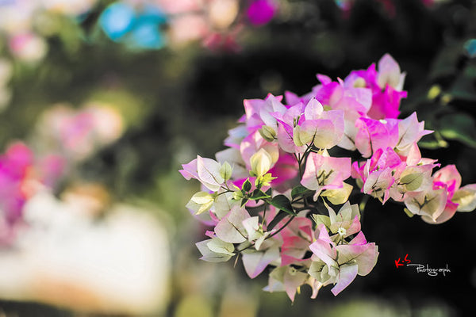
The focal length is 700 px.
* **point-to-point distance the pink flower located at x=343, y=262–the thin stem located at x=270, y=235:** 6.3 cm
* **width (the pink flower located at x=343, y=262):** 5.0 cm
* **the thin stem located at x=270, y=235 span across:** 0.2 cm
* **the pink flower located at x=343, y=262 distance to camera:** 51.7 cm
